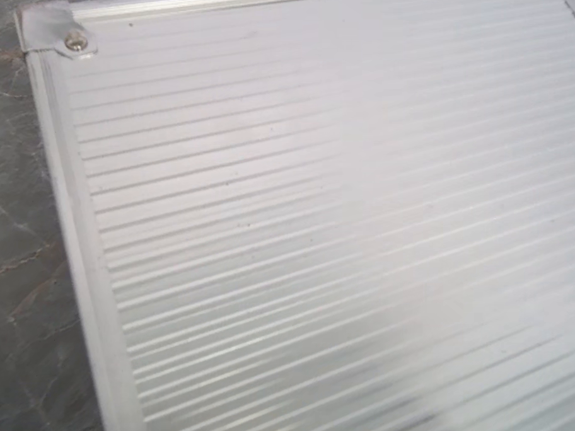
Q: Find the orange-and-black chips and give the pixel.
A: I don't see the orange-and-black chips anywhere in the frame.
